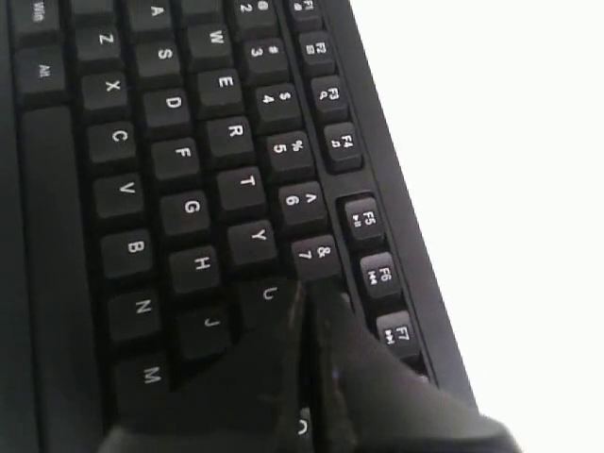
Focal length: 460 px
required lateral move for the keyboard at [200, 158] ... left
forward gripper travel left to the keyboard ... 0.053 m
